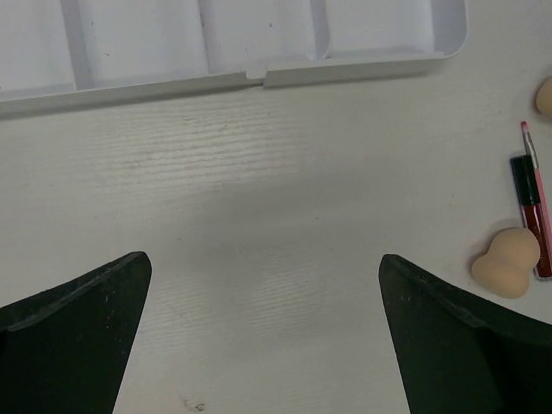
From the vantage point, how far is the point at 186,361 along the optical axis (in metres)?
0.286

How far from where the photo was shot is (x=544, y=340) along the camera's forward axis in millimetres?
65

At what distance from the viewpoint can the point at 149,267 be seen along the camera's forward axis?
151 mm

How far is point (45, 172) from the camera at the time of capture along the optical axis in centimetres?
26.7

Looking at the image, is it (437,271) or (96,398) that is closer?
(96,398)

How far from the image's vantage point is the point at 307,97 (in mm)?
283

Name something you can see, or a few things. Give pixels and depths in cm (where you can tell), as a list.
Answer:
- white tray [263,68]
- pink pencil [541,196]: 30.4 cm

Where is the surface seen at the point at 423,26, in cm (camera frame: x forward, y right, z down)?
(28.6, 10.8, -13.2)

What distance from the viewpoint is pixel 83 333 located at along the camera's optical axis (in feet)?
0.326

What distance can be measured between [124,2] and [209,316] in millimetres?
224

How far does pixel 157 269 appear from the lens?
0.280 metres

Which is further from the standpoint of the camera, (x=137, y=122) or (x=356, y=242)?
(x=356, y=242)

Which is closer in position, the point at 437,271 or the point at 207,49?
the point at 207,49

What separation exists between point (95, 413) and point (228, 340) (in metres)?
0.189

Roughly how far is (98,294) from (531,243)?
0.970ft

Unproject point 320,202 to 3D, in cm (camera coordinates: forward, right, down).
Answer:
(28.9, 3.3, -0.3)

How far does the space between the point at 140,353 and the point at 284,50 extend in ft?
0.789

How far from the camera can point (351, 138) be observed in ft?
0.946
